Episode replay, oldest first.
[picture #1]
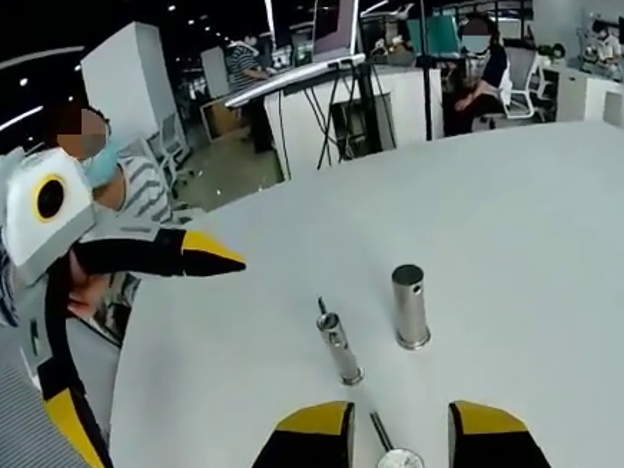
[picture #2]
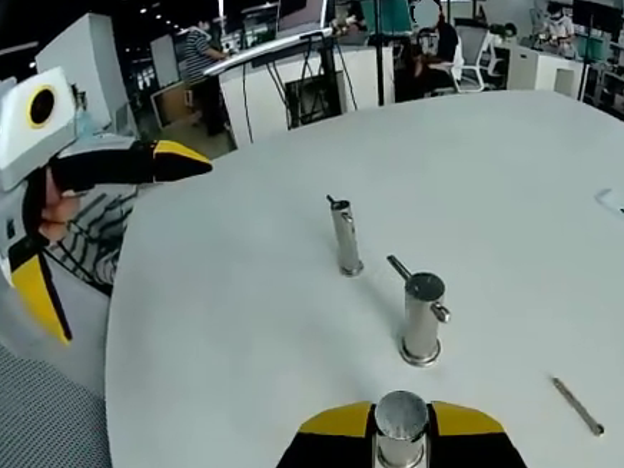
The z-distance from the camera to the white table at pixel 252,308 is 234 millimeters.
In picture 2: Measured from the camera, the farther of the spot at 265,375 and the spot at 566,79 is the spot at 566,79.
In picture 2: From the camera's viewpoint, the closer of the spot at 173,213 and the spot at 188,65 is the spot at 173,213.
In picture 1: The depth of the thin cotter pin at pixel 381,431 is 152 millimeters.
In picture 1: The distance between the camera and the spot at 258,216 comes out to 438 millimeters.
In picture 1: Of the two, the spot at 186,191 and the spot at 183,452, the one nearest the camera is the spot at 183,452.
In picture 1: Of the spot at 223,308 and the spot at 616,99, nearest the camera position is the spot at 223,308.
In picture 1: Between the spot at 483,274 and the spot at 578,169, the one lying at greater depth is the spot at 578,169.
